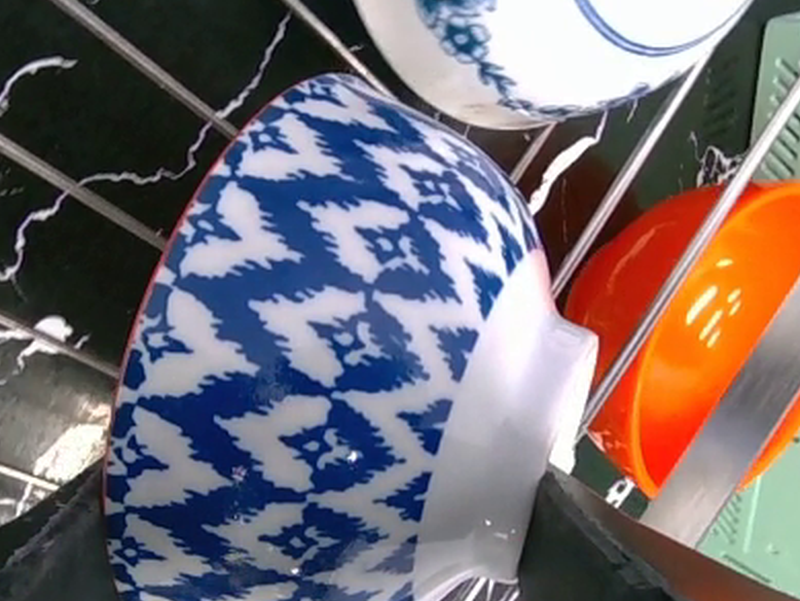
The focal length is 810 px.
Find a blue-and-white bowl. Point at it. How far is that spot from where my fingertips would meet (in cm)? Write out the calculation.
Where the fingertips would meet: pixel (323, 474), depth ≈ 14.9 cm
Blue-and-white bowl: pixel (354, 385), depth ≈ 10.7 cm
Forward = object depth − fingertip depth = 10.7 − 14.9 = -4.2 cm
Right of the fingertips ≈ 0.5 cm
Down from the fingertips ≈ -1.7 cm
Total distance = √(forward² + right² + down²) = √((-4.2)² + 0.5² + (-1.7)²) = 4.6 cm
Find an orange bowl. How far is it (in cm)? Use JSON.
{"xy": [751, 262], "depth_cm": 28.0}
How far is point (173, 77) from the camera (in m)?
0.190
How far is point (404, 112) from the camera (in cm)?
12.9
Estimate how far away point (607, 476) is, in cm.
34.6
